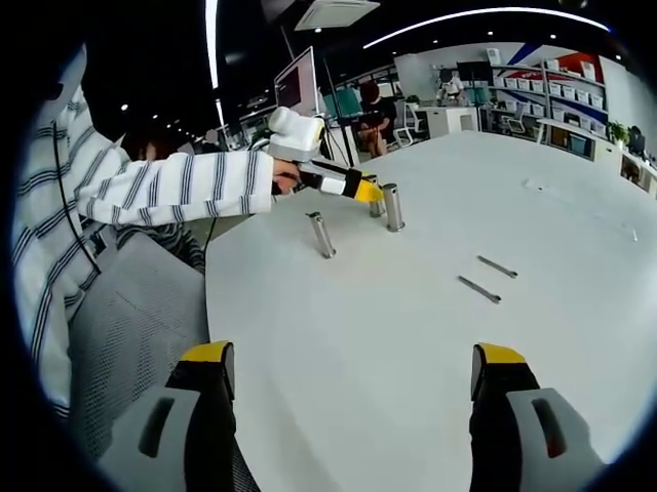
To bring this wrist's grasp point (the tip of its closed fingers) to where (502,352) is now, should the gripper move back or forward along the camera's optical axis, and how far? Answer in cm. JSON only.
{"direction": "back", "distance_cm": 5.3}

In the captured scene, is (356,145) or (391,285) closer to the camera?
(391,285)

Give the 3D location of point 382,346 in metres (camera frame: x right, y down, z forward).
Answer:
(0.034, 0.081, 0.168)

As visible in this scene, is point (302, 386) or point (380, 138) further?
point (380, 138)

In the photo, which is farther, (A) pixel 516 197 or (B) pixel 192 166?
(A) pixel 516 197

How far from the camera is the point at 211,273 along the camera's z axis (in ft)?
1.122

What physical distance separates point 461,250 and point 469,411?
17.9 centimetres

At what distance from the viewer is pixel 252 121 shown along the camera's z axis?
3910 millimetres

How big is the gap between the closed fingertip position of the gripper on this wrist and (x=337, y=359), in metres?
0.054

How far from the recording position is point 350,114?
5.110 feet

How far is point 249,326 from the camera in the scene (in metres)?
0.222

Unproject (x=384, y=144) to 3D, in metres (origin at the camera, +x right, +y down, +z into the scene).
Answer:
(0.435, -1.110, 2.035)

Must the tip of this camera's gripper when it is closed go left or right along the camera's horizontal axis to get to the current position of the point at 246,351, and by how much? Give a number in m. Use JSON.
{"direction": "left", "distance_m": 0.104}

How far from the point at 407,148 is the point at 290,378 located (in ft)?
2.416

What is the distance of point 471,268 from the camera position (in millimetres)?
205

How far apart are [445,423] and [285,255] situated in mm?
290

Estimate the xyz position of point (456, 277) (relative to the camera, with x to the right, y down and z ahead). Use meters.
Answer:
(0.118, 0.027, 0.203)

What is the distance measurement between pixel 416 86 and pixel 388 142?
153.78 inches

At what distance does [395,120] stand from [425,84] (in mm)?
3509

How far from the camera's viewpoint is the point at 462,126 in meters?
2.709

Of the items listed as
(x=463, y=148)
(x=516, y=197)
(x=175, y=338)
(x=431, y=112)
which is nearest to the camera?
(x=175, y=338)

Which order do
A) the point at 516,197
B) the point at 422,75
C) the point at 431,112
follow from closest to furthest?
1. the point at 516,197
2. the point at 431,112
3. the point at 422,75

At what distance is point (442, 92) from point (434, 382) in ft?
16.626

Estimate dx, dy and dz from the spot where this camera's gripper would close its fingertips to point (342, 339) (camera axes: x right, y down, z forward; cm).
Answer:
(-0.4, 1.8, 5.8)

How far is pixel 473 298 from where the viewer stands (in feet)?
0.576

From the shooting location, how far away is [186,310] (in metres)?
0.254

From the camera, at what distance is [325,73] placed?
141.9cm
